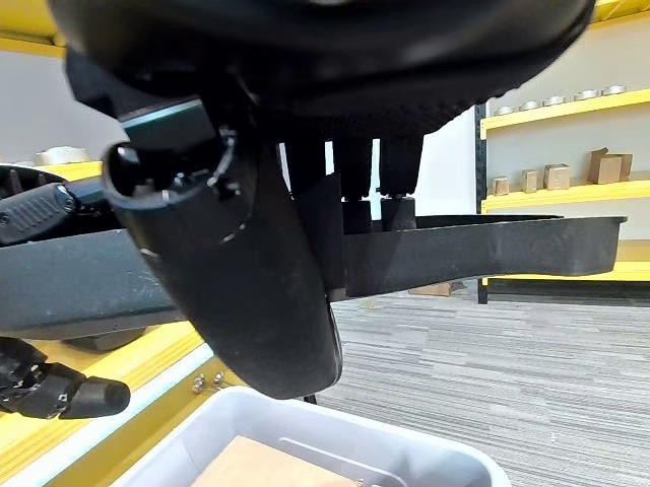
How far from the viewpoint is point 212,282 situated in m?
0.06

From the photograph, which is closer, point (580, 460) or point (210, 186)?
point (210, 186)

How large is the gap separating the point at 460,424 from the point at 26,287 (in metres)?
1.28

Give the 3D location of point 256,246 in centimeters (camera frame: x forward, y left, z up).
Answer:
(6.2, 1.4, 0.2)

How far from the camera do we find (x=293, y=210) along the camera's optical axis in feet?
0.23

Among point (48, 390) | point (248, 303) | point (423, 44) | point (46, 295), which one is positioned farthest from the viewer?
point (48, 390)

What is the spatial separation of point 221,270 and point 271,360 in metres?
0.03

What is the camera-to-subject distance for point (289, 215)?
0.07 metres

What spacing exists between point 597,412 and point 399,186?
4.589ft

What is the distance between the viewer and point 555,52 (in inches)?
1.90

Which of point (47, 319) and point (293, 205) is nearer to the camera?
point (293, 205)

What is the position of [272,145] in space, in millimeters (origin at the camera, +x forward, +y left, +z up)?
(63, 11, 22)

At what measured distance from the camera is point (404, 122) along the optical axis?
0.07 metres

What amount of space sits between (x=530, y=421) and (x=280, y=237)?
1337 mm

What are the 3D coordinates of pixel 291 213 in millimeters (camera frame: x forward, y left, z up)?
(68, 7, 9)

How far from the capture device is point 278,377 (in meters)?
0.09

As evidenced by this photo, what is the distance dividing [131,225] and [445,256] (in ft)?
0.29

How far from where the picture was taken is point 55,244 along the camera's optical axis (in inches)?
3.84

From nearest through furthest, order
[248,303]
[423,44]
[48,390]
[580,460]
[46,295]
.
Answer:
[423,44] < [248,303] < [46,295] < [48,390] < [580,460]

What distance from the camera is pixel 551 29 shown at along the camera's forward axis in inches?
1.73

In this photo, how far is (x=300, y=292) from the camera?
74mm
